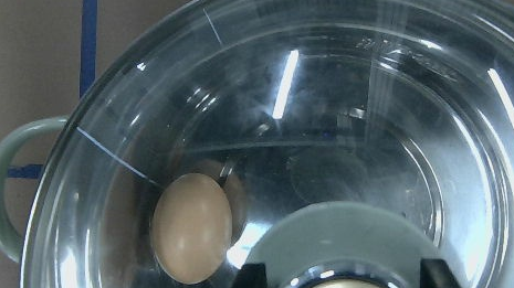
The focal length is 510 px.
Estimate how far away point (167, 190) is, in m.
0.266
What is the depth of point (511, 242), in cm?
27.3
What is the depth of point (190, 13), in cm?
20.7
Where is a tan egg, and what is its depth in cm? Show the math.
Position in the image: (192, 211)
Edges: (191, 173), (191, 283)
Size in pixels = 283 - 173 = 110 px
Real size ≈ 5.7 cm
Distance from the camera = focal length × real size / size in pixels = 510 × 5.7 / 110 = 26.4 cm
